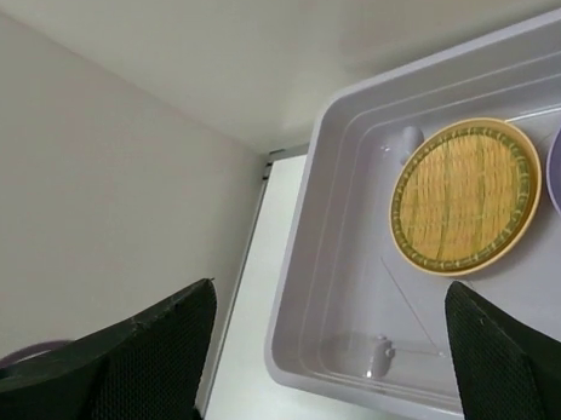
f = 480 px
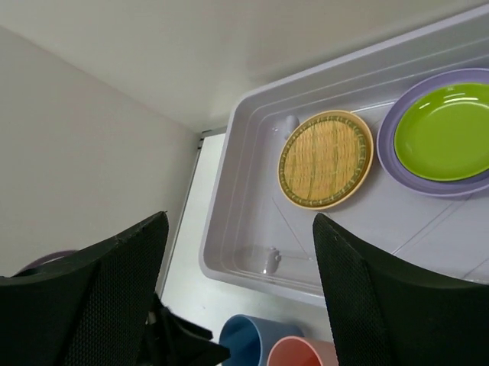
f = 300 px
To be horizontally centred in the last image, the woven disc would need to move left.
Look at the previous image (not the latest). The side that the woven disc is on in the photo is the right.
